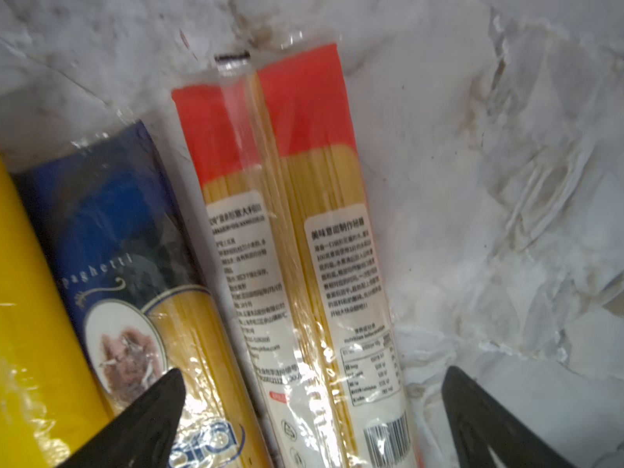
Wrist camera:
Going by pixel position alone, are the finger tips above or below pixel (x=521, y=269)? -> Below
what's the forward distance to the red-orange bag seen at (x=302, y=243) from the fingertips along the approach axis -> Approximately 5 cm
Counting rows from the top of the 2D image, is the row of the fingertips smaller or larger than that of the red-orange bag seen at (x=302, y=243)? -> Larger
